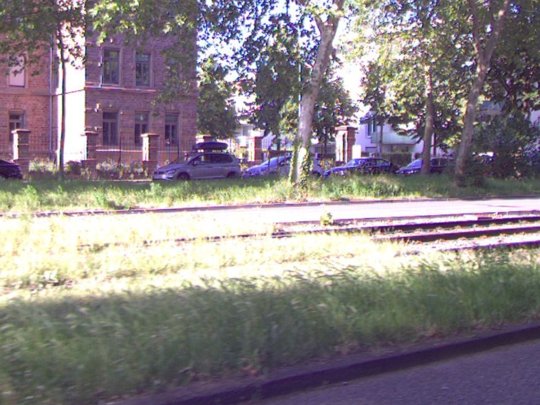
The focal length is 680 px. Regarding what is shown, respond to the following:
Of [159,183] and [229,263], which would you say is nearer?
[229,263]

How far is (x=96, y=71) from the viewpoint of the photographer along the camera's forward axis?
41216mm

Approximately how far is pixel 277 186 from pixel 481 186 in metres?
10.7

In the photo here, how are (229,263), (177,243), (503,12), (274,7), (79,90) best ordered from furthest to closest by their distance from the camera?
(79,90)
(503,12)
(274,7)
(177,243)
(229,263)

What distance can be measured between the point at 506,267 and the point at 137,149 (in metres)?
38.5

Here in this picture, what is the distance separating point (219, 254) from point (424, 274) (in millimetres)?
3047

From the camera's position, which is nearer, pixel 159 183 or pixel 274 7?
pixel 159 183

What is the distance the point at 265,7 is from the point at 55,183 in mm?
11148

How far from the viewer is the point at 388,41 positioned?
132 ft

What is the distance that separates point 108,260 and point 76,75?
119 feet

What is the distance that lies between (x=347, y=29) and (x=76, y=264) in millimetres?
31436

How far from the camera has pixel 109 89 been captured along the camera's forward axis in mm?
41835

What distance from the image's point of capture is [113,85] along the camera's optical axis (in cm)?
4208

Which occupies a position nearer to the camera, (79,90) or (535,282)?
(535,282)

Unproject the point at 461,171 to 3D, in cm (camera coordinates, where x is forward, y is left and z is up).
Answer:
(3082, -803, 135)

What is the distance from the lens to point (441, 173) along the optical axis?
111ft

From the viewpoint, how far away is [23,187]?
1898 centimetres

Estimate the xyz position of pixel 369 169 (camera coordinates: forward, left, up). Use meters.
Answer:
(28.75, -3.93, 1.35)

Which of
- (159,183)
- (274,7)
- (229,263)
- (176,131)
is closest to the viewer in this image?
(229,263)

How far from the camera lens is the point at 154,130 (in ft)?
126

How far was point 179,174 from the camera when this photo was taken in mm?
25872

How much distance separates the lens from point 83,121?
40804 millimetres

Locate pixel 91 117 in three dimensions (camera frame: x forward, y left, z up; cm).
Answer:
(4122, 1122, 512)
